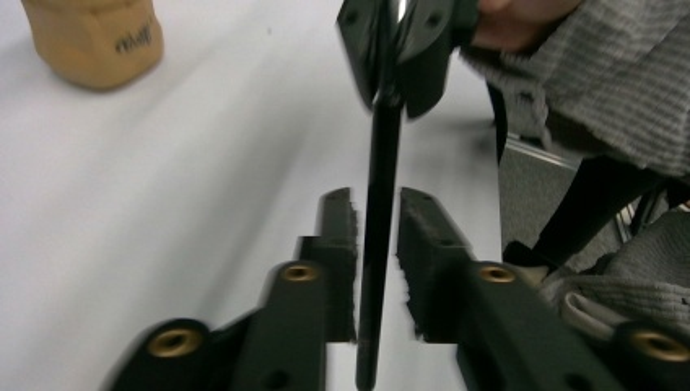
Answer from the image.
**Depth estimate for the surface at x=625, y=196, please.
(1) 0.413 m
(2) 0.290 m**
1

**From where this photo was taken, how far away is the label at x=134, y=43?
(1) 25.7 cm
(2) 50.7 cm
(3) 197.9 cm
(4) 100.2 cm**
1

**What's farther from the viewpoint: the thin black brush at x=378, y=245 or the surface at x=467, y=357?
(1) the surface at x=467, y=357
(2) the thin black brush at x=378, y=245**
2

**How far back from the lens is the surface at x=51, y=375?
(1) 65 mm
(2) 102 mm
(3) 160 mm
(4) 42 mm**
3

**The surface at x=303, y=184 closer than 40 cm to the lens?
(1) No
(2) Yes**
2

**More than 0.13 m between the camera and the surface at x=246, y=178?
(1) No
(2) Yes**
2

